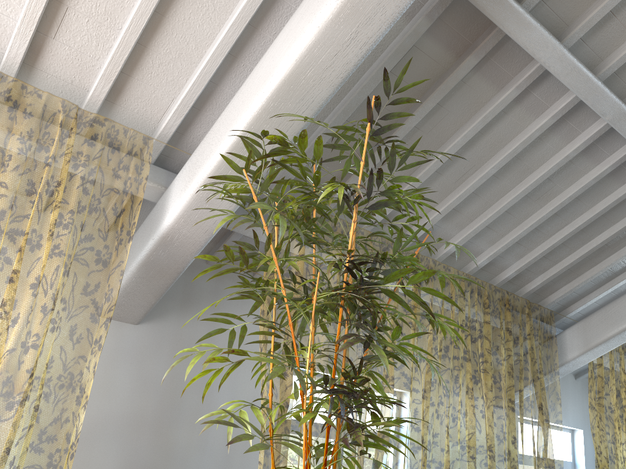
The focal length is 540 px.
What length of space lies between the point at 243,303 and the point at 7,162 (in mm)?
6845

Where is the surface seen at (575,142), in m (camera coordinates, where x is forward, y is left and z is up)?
(3.93, -1.91, 0.67)

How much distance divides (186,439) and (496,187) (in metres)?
2.95

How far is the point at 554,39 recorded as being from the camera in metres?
2.99

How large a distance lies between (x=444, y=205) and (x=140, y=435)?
2.72 meters

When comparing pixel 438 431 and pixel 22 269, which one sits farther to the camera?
pixel 22 269

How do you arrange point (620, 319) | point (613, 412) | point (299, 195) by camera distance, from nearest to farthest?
point (299, 195) < point (620, 319) < point (613, 412)

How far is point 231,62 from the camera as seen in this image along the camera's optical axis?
9.97ft

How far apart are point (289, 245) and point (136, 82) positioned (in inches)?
61.8

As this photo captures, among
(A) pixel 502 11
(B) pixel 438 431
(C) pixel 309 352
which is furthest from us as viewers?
(B) pixel 438 431

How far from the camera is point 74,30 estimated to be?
109 inches

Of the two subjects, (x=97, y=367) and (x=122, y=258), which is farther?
(x=122, y=258)

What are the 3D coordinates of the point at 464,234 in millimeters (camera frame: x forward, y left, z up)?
(4479, -1255, -3)

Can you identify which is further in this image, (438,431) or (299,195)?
(438,431)

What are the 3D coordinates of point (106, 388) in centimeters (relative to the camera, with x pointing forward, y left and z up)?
(354, 135, -101)

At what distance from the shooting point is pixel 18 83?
9.39 metres

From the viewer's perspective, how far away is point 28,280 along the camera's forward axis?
8905 millimetres

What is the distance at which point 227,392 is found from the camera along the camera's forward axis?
4.06 meters

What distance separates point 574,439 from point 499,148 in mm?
5086

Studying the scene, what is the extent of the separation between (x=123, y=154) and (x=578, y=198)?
7638 millimetres

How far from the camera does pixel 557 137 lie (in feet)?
12.8

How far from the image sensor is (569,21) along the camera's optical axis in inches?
126

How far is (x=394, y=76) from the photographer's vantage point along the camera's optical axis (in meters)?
3.29
